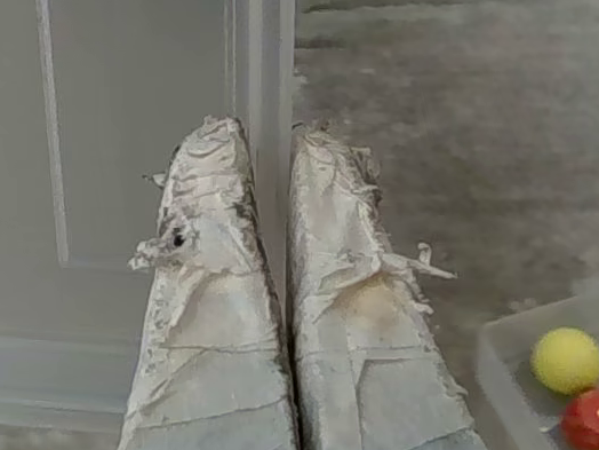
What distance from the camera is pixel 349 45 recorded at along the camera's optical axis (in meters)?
1.139

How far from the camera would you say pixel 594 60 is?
1147 millimetres

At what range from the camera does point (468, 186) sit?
972 mm

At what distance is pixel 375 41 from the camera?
3.773 ft

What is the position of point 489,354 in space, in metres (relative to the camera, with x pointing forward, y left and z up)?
(0.742, -0.179, -0.123)

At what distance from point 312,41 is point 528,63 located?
32.1 centimetres

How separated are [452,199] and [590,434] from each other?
32.8 cm

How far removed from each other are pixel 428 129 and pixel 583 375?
1.309 feet

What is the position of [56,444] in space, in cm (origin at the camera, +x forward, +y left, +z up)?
(72.7, 24.6, -22.2)

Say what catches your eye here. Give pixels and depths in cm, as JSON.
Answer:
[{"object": "grey carpet", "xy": [554, 119], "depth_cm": 105.8}]

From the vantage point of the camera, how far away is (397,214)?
0.930m

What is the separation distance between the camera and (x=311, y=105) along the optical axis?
1046mm

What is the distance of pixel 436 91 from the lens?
1083 millimetres

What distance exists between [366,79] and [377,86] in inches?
0.80

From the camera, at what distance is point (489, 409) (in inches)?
30.69
